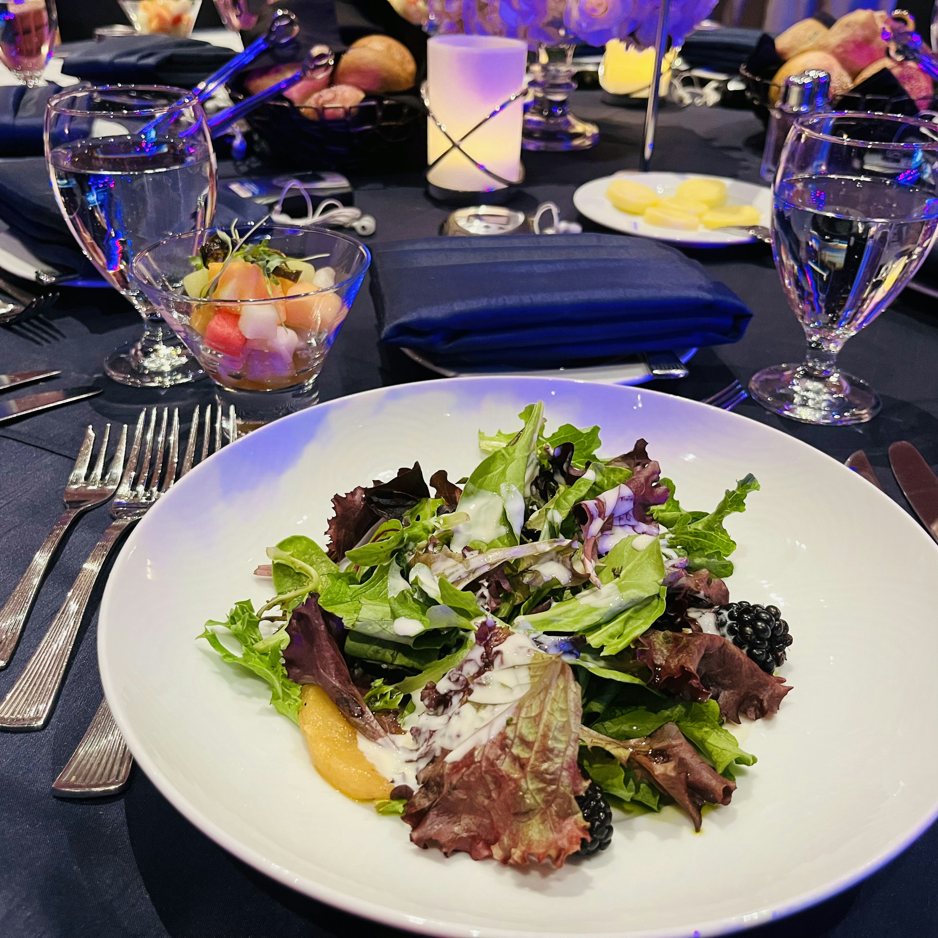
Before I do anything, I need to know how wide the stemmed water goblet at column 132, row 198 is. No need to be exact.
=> 9 cm
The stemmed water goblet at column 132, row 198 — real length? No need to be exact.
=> 17 cm
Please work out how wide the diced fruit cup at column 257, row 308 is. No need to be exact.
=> 11 cm
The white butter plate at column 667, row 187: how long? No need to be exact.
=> 14 cm
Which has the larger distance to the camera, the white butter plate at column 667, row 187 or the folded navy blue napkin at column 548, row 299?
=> the white butter plate
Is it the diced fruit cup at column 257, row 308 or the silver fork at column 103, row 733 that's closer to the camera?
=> the silver fork
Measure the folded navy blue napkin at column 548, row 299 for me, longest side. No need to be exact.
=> 21 cm
